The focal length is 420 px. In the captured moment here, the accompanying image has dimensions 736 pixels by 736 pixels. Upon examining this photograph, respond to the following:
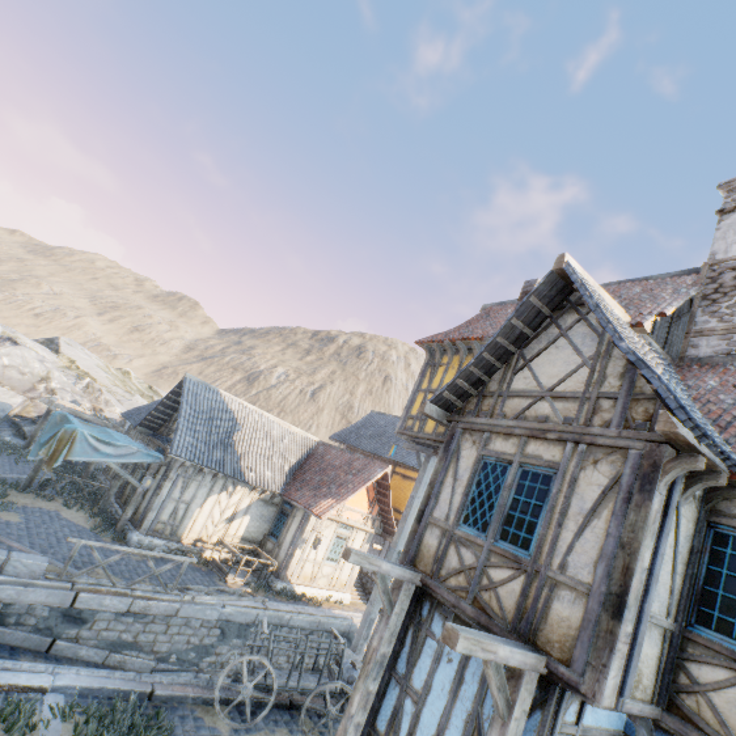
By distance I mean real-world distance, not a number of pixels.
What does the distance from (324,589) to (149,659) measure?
7750 millimetres

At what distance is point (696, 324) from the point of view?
869cm

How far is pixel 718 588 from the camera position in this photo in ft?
15.7

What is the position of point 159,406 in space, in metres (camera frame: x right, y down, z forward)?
(-9.09, 1.76, 18.57)

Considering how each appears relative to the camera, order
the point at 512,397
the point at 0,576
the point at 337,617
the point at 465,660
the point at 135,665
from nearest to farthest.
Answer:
the point at 465,660
the point at 512,397
the point at 0,576
the point at 135,665
the point at 337,617

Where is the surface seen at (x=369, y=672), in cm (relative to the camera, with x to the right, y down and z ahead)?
(4, 496, 658)

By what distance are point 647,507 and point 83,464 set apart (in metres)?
26.3

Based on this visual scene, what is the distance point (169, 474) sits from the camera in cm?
1589

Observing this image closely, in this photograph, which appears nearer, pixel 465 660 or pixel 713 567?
pixel 713 567

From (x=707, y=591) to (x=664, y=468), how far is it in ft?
5.28

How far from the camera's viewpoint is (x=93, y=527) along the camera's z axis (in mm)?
14916

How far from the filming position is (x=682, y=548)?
16.5 ft

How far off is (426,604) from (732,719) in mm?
4074

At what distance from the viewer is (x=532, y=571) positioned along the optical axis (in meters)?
5.52

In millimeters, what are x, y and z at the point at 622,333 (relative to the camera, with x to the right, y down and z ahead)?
(3748, -491, 6056)

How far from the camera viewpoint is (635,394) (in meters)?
5.64

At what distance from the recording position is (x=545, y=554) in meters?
5.52

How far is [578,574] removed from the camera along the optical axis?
5050 mm

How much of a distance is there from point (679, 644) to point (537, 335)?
4980 millimetres

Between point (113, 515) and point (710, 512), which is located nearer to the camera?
point (710, 512)

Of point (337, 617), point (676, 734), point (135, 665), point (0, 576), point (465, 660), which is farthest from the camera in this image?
point (337, 617)

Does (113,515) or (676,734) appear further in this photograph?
(113,515)

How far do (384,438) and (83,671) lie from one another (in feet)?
61.4
